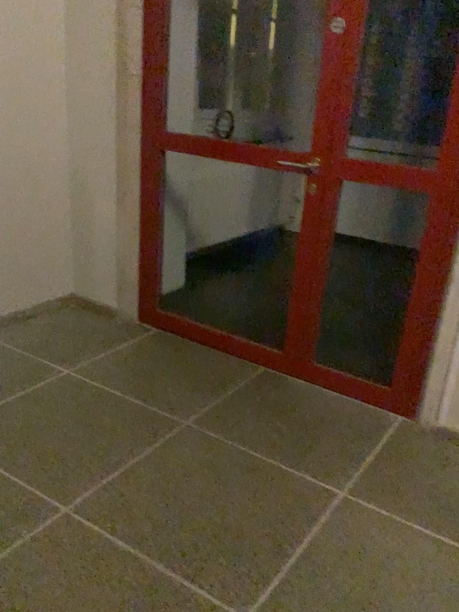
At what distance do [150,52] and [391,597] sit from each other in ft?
8.27

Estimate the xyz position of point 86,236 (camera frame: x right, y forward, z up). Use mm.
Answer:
(-846, 3520, 408)

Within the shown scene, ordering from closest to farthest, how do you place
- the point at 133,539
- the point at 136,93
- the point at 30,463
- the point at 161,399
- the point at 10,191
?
the point at 133,539
the point at 30,463
the point at 161,399
the point at 136,93
the point at 10,191

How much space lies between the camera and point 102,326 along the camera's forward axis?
11.2ft

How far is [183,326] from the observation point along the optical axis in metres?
3.33

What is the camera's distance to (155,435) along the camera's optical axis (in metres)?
2.46

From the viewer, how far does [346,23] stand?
239 cm

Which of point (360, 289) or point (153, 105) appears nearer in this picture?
point (153, 105)

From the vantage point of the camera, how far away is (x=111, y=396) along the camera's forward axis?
2725 millimetres

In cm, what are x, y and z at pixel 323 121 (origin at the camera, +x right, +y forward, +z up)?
(40, 254, 78)

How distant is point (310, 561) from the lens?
6.12 feet

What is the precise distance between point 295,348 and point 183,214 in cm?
172

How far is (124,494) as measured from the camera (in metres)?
2.10

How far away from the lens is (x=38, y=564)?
1774 mm

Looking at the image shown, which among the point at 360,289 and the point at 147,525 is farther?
the point at 360,289

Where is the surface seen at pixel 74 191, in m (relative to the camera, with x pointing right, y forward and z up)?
(-0.90, 3.47, 0.66)

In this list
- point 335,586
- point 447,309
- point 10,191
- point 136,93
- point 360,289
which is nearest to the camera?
point 335,586

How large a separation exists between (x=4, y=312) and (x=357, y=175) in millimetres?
2072

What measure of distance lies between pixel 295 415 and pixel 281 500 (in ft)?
1.96

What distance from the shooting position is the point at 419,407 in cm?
266

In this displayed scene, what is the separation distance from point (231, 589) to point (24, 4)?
2822 millimetres

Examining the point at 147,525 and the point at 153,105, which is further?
the point at 153,105

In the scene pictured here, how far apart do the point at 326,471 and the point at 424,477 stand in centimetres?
38
